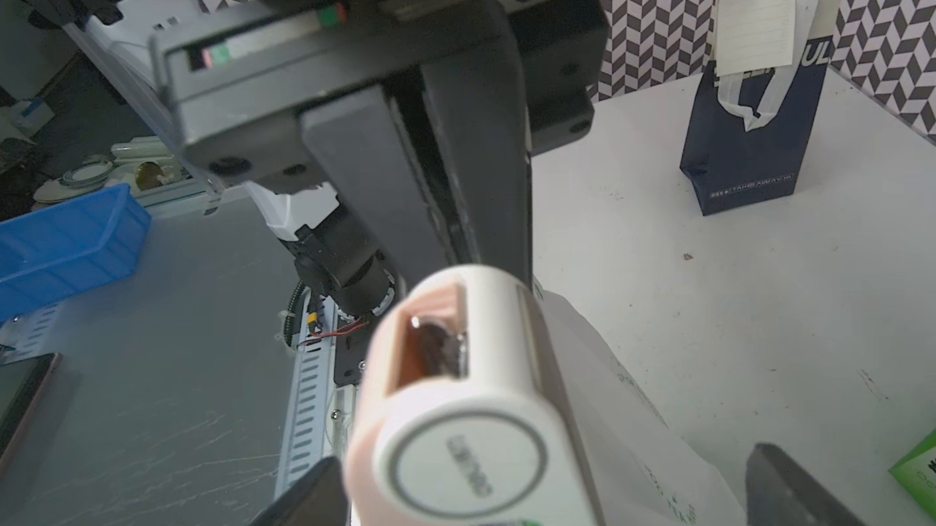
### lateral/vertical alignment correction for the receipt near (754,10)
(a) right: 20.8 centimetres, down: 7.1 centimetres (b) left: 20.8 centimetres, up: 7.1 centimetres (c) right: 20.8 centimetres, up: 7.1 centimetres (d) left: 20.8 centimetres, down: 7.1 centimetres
c

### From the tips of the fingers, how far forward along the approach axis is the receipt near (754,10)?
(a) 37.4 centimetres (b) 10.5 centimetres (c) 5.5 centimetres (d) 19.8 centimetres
a

